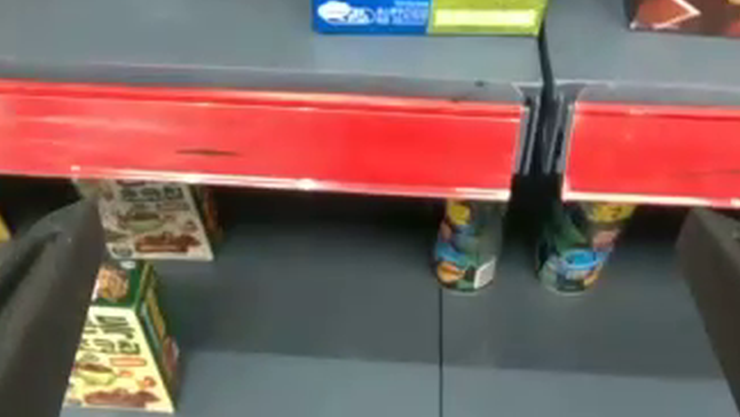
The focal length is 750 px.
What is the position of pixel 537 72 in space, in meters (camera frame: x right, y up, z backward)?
(0.061, 0.050, -0.283)

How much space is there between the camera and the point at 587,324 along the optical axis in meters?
0.68

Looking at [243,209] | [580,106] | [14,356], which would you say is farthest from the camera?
[243,209]

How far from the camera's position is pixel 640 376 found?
2.110 ft

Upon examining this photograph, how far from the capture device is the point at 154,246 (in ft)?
2.32

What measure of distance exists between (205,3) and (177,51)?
0.111 ft

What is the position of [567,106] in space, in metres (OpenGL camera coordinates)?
(0.071, 0.037, -0.279)

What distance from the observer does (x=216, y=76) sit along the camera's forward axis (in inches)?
11.21

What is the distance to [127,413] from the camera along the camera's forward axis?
619 mm

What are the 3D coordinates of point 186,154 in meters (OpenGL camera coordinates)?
(-0.073, 0.021, -0.293)

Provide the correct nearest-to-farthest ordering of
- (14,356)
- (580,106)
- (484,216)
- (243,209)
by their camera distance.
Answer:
1. (14,356)
2. (580,106)
3. (484,216)
4. (243,209)

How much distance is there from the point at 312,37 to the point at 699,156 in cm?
15.3

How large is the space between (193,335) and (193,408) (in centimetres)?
7.2

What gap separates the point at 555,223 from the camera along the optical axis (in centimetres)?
63.3

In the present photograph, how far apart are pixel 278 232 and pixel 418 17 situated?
471 millimetres

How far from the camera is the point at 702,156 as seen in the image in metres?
0.28

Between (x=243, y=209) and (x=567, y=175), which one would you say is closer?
(x=567, y=175)

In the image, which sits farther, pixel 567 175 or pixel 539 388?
pixel 539 388

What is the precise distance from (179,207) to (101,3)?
36.4 centimetres

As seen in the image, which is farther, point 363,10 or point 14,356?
point 363,10

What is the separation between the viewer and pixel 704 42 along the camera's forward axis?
29.6 centimetres

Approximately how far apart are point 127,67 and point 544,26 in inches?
6.36

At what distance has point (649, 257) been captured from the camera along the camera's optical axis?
0.72 m
